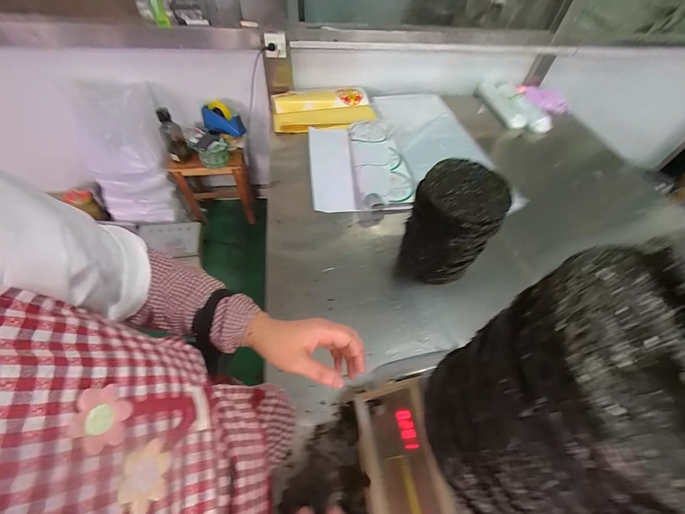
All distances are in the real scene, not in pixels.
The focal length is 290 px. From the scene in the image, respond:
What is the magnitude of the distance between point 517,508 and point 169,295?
0.423 meters

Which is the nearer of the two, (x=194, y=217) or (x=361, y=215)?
(x=361, y=215)

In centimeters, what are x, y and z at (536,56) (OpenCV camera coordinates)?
(103.7, -107.1, 157.7)

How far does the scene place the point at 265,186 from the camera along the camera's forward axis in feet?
5.884

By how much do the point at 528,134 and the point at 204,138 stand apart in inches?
62.87

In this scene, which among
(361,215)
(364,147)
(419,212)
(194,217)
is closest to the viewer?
(419,212)

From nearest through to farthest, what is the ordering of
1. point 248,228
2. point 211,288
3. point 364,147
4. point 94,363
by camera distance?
1. point 94,363
2. point 211,288
3. point 364,147
4. point 248,228

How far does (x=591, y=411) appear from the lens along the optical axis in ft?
0.549

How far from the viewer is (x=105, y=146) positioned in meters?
1.355

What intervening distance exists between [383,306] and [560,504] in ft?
1.997

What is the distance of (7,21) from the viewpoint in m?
1.200

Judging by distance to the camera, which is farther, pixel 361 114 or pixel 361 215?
pixel 361 114

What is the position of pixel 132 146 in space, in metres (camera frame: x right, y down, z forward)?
(-0.967, -0.509, 1.356)

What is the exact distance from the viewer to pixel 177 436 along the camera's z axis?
236 mm

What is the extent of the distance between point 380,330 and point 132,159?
1.421m

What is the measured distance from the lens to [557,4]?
4.769ft

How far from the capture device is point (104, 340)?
0.224m

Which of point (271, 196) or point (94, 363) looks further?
point (271, 196)

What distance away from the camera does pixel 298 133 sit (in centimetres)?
126.9

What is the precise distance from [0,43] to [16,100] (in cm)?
21.5

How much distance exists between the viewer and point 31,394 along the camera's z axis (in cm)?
16.7

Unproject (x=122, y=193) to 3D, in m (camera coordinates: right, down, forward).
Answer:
(-1.104, -0.317, 1.478)

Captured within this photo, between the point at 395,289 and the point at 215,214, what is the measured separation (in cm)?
140.0
